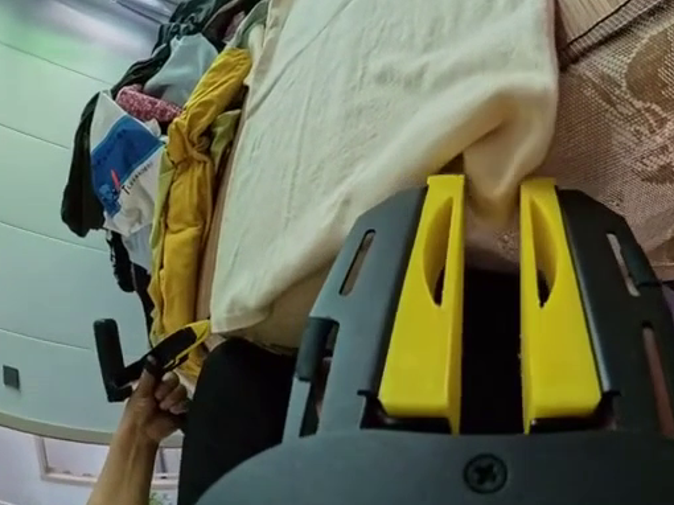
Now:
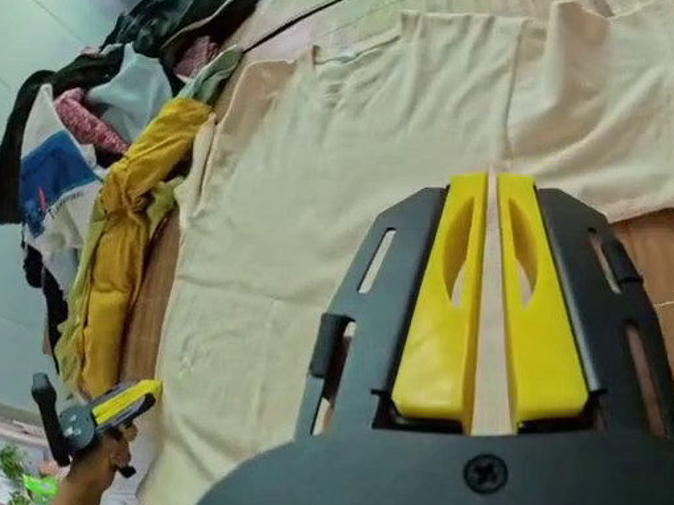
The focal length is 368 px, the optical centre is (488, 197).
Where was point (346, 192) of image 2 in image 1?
out of view
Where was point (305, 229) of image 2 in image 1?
[333, 40]
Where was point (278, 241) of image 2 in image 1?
[312, 67]
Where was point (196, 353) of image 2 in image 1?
[249, 213]
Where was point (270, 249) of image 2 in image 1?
[306, 78]
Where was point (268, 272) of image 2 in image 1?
[305, 93]
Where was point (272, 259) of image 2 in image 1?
[308, 82]
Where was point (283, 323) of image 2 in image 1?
[316, 116]
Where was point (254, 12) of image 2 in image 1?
out of view
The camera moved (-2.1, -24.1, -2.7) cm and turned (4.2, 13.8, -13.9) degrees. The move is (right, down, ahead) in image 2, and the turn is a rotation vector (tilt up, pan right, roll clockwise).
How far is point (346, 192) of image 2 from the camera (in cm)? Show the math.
Same point in image 1: out of view, so can't triangulate
Depth: about 38.1 cm
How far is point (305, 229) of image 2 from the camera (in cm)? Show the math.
Same point in image 1: (333, 40)
Lens distortion: too large to triangulate
Depth: about 37.9 cm
